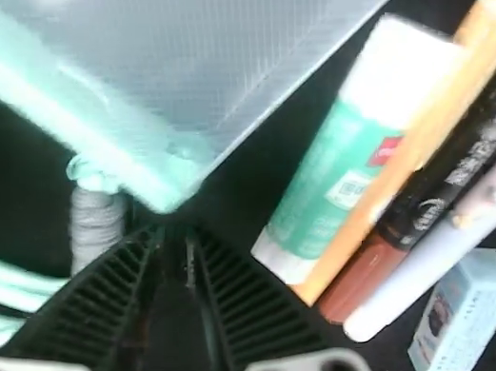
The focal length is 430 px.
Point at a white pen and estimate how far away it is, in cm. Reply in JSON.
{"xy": [438, 260], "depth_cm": 13.2}
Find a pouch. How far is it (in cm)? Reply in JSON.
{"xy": [219, 47], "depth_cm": 11.0}
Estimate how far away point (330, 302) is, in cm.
14.3
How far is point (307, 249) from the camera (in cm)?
12.3
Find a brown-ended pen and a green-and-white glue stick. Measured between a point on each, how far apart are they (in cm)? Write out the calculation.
Brown-ended pen: at (362, 284), depth ≈ 13.7 cm
Green-and-white glue stick: at (333, 175), depth ≈ 11.0 cm
Difference across the image ≈ 3.8 cm
Depth difference = 13.7 - 11.0 = 2.7 cm
Total distance = sqrt(difference across the image^2 + depth difference^2) = sqrt(3.8^2 + 2.7^2) = 4.7 cm
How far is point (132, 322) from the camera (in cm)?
9.7
